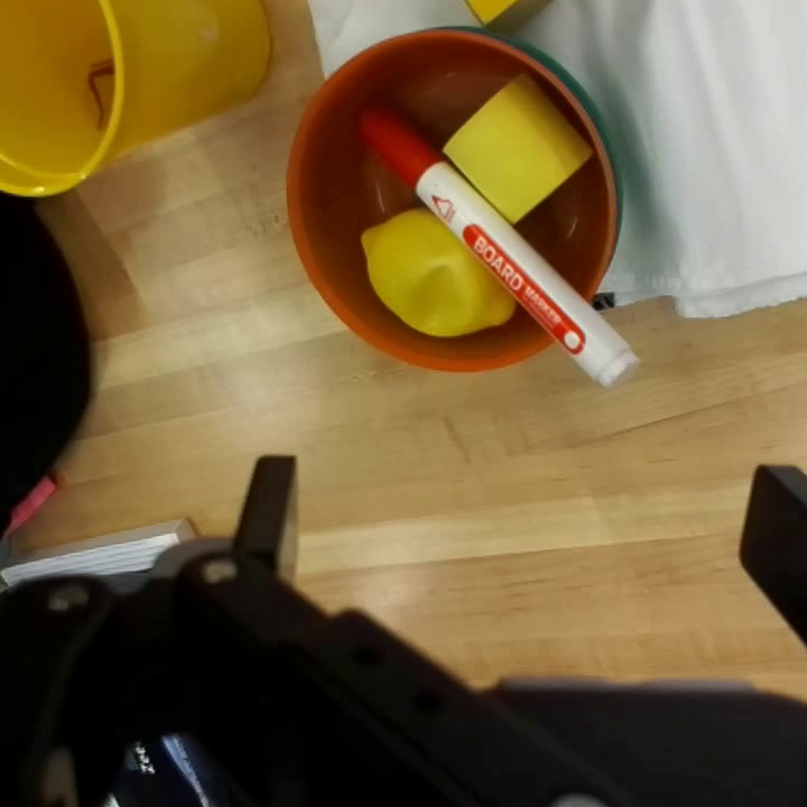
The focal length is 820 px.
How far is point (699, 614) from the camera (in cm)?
39.3
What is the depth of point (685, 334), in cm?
33.9
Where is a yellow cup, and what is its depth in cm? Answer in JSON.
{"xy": [185, 67], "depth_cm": 28.0}
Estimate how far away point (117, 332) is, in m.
0.439
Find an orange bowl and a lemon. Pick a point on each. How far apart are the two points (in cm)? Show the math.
Orange bowl: at (328, 213), depth ≈ 31.9 cm
Lemon: at (433, 276), depth ≈ 29.8 cm
Gap in the image plane ≈ 4.8 cm
Depth gap = 31.9 - 29.8 = 2.1 cm
Total distance = sqrt(gap in the image plane^2 + depth gap^2) = sqrt(4.8^2 + 2.1^2) = 5.2 cm
